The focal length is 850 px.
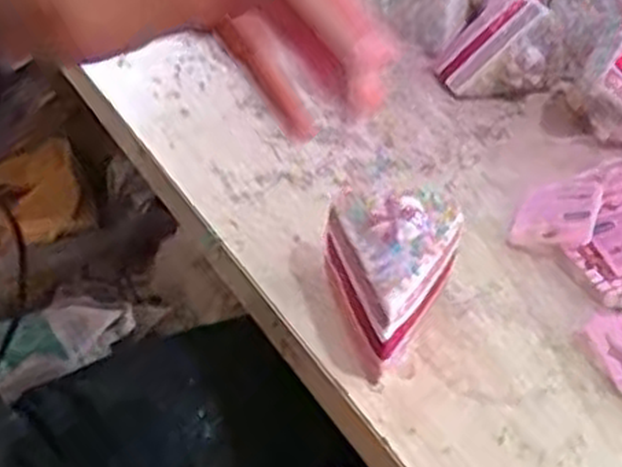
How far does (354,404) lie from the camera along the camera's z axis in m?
0.375

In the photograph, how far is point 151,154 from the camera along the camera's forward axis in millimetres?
526

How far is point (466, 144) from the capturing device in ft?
1.851

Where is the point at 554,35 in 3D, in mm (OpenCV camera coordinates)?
(177, -145, 610)

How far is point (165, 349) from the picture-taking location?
49.1 centimetres

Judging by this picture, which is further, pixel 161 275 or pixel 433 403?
pixel 161 275

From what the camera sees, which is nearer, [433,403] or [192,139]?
[433,403]

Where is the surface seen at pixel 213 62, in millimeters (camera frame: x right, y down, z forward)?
(-68, -120, 609)

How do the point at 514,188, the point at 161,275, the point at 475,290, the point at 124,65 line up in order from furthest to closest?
the point at 161,275
the point at 124,65
the point at 514,188
the point at 475,290

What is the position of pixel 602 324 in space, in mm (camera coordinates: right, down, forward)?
(148, 46, 420)

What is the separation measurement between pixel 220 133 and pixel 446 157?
146 mm

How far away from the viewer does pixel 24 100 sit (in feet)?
5.321

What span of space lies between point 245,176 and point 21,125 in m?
1.203

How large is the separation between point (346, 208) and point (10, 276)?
0.998 metres

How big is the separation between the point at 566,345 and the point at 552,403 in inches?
1.59

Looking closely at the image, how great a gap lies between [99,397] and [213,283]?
35.76 inches

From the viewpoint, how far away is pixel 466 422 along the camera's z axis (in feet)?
1.208

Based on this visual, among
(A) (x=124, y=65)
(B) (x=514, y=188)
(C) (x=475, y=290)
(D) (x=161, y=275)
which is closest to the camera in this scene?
(C) (x=475, y=290)

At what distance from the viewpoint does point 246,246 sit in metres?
0.456

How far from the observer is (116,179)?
5.119 ft

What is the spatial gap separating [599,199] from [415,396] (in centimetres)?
18.8

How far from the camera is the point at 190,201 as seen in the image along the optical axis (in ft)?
1.601

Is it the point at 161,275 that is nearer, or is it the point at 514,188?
the point at 514,188
